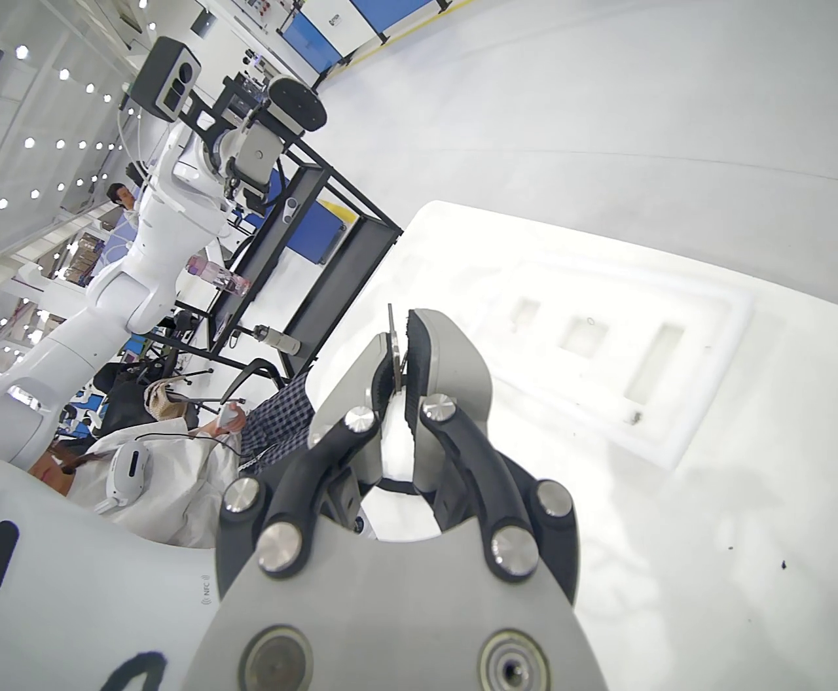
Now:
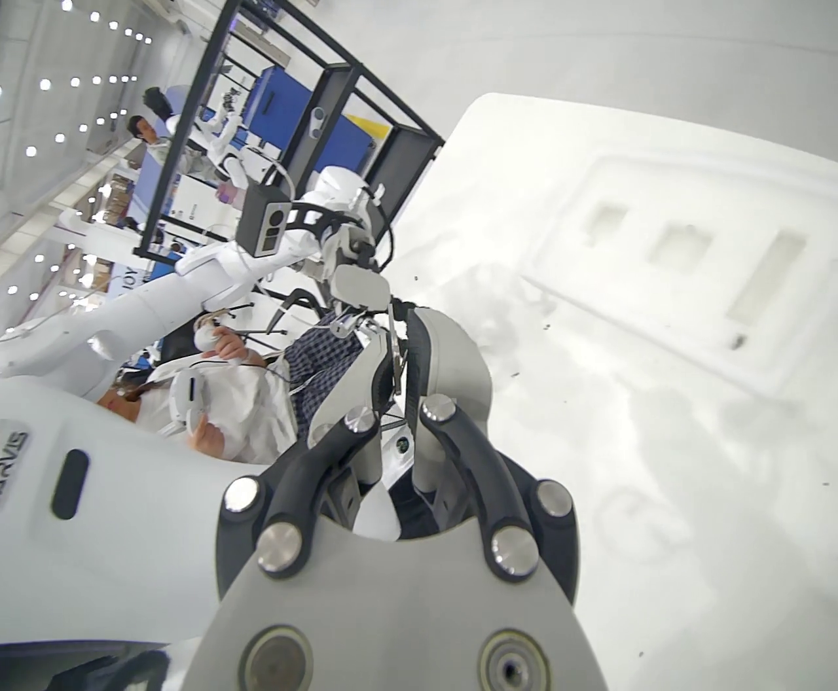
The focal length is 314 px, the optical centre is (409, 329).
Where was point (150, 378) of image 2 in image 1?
[91, 449]
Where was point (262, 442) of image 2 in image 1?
[202, 523]
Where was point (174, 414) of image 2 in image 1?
[110, 490]
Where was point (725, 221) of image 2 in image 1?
[617, 315]
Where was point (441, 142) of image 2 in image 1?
[400, 232]
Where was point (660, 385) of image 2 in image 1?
[578, 457]
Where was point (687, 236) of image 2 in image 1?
[589, 327]
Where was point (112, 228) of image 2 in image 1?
[72, 285]
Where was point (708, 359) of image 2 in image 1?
[611, 433]
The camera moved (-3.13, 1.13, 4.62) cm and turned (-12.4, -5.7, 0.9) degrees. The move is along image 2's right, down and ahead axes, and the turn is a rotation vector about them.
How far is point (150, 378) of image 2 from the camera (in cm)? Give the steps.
In image 1: (91, 449)
Lens distortion: too large to triangulate
Estimated depth ≈ 89.3 cm
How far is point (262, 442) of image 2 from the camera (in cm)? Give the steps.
In image 1: (202, 523)
Lens distortion: too large to triangulate
Estimated depth ≈ 88.4 cm
